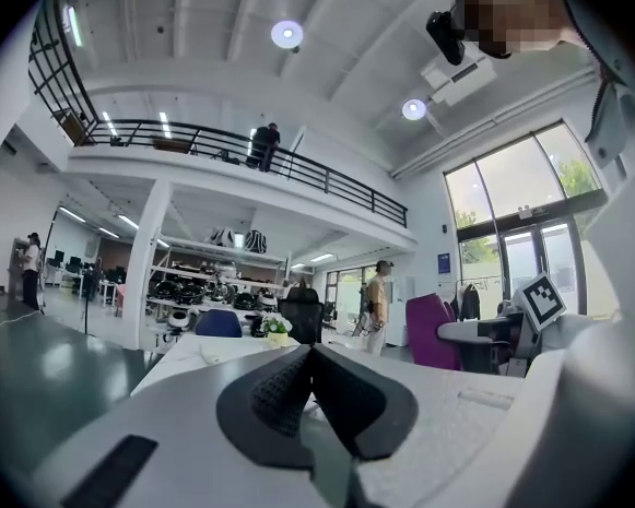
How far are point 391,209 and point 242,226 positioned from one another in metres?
3.860

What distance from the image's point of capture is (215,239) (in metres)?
2.139

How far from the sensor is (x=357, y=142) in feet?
13.039

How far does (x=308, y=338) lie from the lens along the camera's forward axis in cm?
156.5

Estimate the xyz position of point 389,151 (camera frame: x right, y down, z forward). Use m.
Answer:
(2.288, -3.260, 4.568)

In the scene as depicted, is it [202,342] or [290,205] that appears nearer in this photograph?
[202,342]

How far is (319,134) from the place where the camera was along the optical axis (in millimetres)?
3589

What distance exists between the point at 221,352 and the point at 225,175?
2.378 m

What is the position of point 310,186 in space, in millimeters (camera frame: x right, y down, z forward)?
(-122, -1324, 3096)

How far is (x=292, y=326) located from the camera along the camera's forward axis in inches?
62.00

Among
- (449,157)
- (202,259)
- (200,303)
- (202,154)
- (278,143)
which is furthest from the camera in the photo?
(202,259)

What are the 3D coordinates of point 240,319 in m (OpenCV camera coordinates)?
(-1.399, 1.201, 2.721)

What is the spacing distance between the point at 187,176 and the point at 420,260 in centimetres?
495.5

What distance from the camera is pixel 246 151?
2709mm

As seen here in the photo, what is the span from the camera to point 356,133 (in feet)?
13.117

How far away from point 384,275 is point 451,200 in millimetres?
3086

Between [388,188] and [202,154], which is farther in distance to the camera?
[388,188]

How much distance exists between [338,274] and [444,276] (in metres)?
3.578

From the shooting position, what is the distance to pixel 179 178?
1.823 metres

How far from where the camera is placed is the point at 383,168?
4.441 metres

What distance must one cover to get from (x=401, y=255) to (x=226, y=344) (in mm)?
4494

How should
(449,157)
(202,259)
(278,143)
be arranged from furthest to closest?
(202,259) > (449,157) > (278,143)
